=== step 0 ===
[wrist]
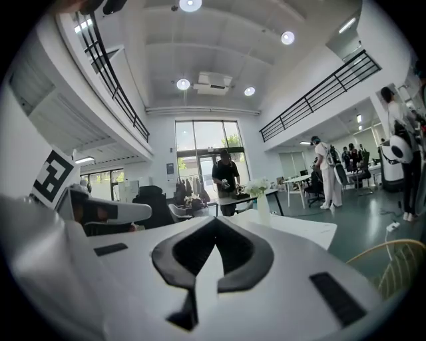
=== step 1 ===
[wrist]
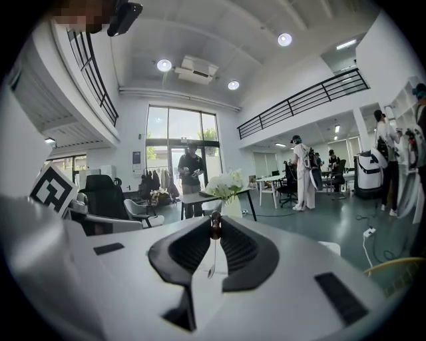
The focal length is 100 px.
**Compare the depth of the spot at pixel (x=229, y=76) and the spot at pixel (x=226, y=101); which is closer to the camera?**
The spot at pixel (x=229, y=76)

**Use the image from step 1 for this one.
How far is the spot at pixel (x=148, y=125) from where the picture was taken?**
Roughly 3.59 metres

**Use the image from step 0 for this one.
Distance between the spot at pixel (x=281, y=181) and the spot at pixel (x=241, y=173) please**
Roughly 2.37 metres

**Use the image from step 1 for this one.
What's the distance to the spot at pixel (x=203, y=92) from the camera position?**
Roughly 4.43 metres

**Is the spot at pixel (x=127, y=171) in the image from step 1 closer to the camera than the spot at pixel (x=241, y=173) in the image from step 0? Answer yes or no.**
Yes

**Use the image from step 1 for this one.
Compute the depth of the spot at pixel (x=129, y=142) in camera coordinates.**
Roughly 3.01 metres

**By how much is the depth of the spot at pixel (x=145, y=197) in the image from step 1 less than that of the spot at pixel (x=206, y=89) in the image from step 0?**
0.83 metres

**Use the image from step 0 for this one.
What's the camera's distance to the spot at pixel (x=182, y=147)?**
Roughly 4.53 metres

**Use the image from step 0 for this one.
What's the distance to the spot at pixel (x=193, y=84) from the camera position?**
Roughly 3.46 metres

